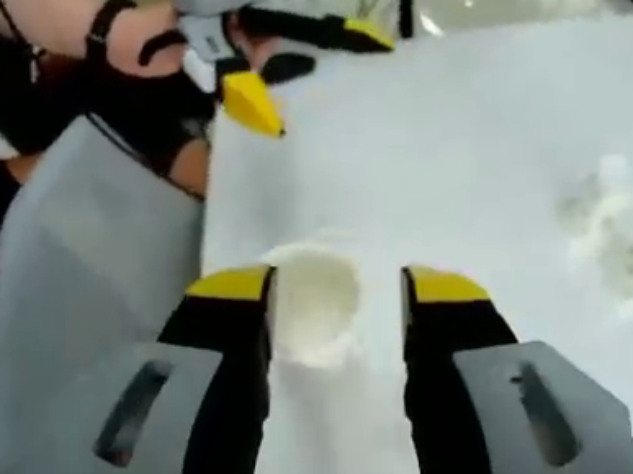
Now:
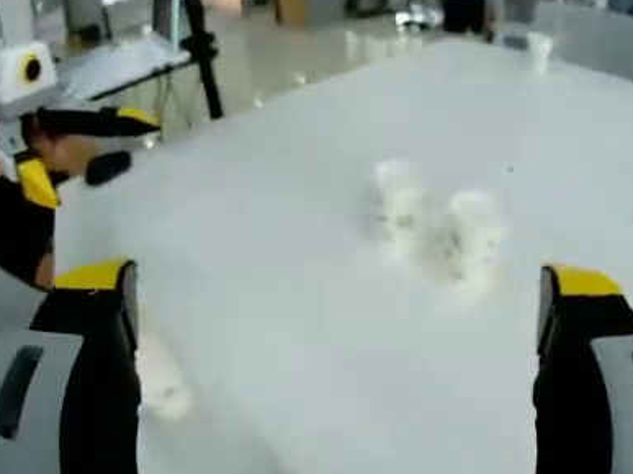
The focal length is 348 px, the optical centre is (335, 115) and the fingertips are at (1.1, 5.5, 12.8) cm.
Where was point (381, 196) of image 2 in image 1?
[590, 188]
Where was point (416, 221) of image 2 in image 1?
[614, 225]
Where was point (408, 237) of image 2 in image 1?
[602, 239]
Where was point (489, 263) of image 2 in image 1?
out of view
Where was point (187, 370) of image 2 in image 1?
[349, 312]
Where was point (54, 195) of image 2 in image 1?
[273, 118]
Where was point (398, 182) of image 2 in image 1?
[613, 180]
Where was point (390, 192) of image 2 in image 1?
[603, 187]
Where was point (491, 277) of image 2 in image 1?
out of view
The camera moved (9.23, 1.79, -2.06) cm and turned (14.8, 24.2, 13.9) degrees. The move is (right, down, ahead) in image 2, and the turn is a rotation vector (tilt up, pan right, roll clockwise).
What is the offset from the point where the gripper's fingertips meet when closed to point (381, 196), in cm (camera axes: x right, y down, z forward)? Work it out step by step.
In image 1: (590, 188)
Lens distortion: too large to triangulate
Estimated depth ≈ 31.8 cm
Right of the camera ≈ 4.3 cm
Down from the camera ≈ 7.7 cm
From the fingertips = (right, down, depth) - fingertips = (4.3, 7.7, 31.8) - (1.1, 5.5, 12.8) = (3.2, 2.2, 19.0) cm
Is that point where the fingertips would close? no
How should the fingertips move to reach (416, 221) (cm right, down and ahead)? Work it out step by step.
In image 1: (614, 225)
Lens distortion: too large to triangulate
Estimated depth ≈ 32.1 cm
Right of the camera ≈ 7.8 cm
Down from the camera ≈ 10.3 cm
From the fingertips = (right, down, depth) - fingertips = (7.8, 10.3, 32.1) - (1.1, 5.5, 12.8) = (6.7, 4.8, 19.3) cm
Is that point where the fingertips would close? no
